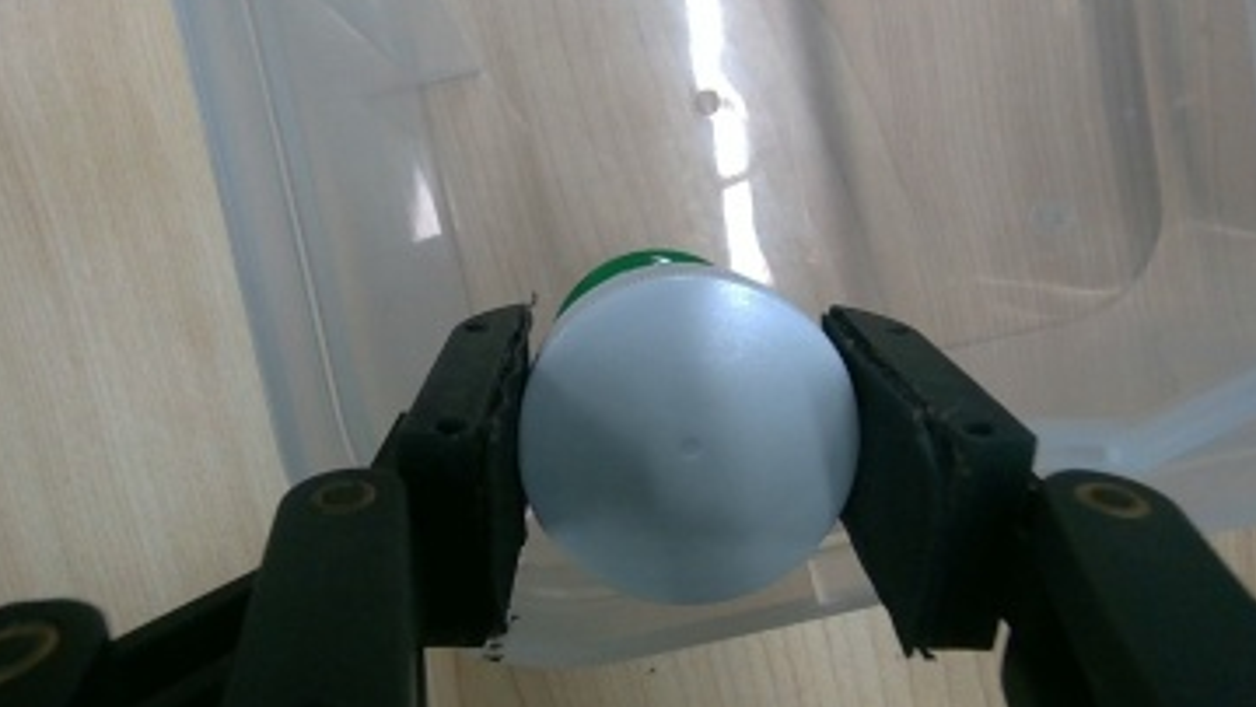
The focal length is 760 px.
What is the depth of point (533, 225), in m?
0.19
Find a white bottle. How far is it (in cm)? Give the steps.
Location: (683, 432)
Edges: (529, 377), (847, 496)
Apparent size = √((847 − 529)² + (496 − 377)²) = 340 px
True size ≈ 3.9 cm
Distance = focal length × true size ÷ apparent size = 760 × 3.9 ÷ 340 = 8.7 cm
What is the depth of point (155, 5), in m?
0.18
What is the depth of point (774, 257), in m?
0.19
